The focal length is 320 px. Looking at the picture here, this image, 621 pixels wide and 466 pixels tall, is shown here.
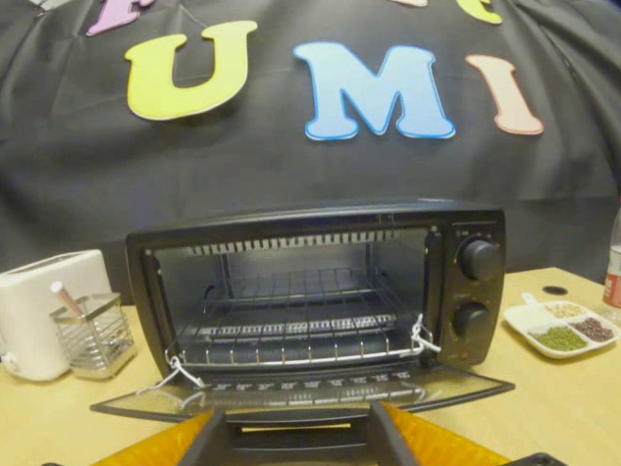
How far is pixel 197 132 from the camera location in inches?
25.05

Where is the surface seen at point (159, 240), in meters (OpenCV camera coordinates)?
(-0.134, 0.005, 0.257)

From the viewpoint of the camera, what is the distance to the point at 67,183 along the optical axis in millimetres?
586

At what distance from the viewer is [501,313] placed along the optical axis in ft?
1.45

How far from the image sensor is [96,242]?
616 mm

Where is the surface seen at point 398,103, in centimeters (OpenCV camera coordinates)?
(21.6, -36.2, 68.5)

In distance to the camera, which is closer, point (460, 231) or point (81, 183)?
point (460, 231)

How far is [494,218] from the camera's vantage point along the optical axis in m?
0.26

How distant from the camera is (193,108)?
624 mm

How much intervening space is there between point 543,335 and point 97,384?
24.69 inches

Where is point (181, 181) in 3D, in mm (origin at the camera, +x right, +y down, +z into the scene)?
(-278, -134, 640)

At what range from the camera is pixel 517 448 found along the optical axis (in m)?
0.16

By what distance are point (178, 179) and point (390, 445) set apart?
675 millimetres

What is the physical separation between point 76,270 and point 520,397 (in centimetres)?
63.0

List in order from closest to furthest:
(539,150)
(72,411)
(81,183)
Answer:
(72,411)
(81,183)
(539,150)

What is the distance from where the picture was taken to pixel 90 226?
1.998ft

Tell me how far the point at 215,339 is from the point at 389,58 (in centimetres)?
81.9

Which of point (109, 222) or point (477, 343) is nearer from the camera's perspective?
point (477, 343)

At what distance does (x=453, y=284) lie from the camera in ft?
0.88

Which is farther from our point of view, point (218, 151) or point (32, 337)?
point (218, 151)

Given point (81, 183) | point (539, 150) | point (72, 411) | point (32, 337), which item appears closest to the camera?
point (72, 411)

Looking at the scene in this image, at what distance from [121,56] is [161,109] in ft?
0.91

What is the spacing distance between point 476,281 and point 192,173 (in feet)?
1.95
